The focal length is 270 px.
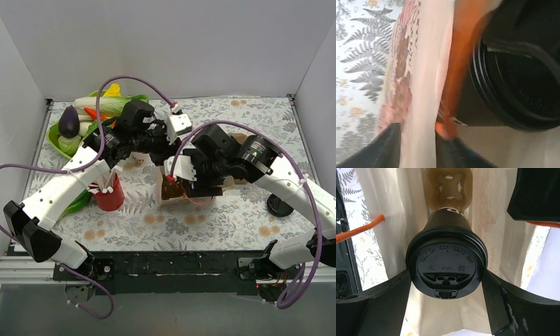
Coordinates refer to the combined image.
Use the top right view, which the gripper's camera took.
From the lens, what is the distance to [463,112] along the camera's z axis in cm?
21.9

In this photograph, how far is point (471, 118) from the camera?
219mm

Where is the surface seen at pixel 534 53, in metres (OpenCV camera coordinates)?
(0.030, -0.010, 0.098)

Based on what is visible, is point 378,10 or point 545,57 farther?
point 378,10

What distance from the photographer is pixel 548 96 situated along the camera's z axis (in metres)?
0.171

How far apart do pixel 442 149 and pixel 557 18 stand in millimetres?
68

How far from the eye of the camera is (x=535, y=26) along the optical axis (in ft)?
0.383

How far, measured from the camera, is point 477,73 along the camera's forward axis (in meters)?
0.166

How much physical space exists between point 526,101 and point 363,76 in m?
0.321

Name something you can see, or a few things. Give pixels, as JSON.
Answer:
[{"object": "paper bag", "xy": [414, 68]}]

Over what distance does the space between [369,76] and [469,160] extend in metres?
0.360

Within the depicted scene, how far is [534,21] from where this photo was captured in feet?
0.389

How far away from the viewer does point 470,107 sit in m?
0.202

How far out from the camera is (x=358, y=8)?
1.453 ft

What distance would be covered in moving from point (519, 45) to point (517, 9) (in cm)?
2.7

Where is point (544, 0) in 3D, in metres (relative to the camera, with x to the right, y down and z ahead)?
(0.040, -0.034, 0.117)

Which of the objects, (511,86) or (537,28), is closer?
(537,28)
